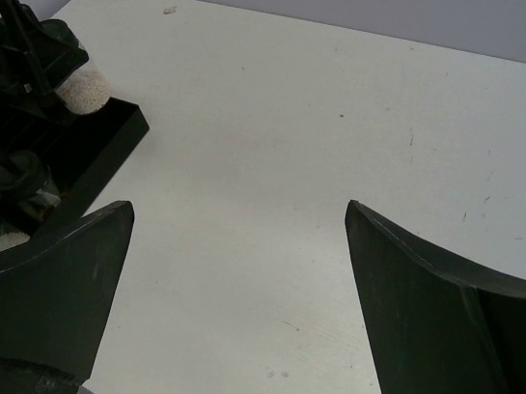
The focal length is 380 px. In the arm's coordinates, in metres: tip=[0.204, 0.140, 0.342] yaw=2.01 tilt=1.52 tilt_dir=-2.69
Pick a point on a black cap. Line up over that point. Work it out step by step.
Black cap: pixel (20, 185)
Spot straight below the gripper: (284, 360)
Gap right in the picture ≈ -0.306 m
Gap up in the picture ≈ 0.175 m
Picture right, in the arm's axes = (cos(yaw), sin(yaw)) = (cos(2.01), sin(2.01)) = (-0.425, 0.905)
Picture up, in the arm's axes = (-sin(yaw), cos(yaw)) = (-0.905, -0.425)
Move = gap right × picture right + gap up × picture up = -0.306 × (-0.425, 0.905) + 0.175 × (-0.905, -0.425) = (-0.028, -0.351) m
Goal = tip + move = (0.204, 0.140) + (-0.028, -0.351) = (0.176, -0.211) m
Length of the move = √((-0.028)² + (-0.351)²) = 0.352 m
Lined up before moving (within 0.02 m)? 0.352 ≥ 0.02, so no
